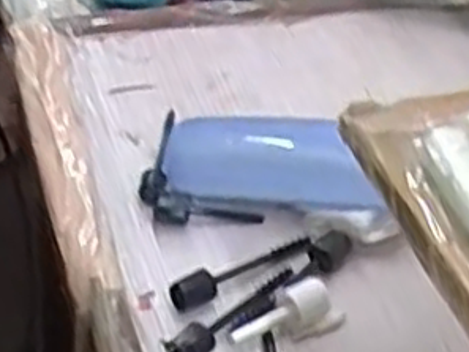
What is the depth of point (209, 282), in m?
0.53
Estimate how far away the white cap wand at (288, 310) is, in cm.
51.7
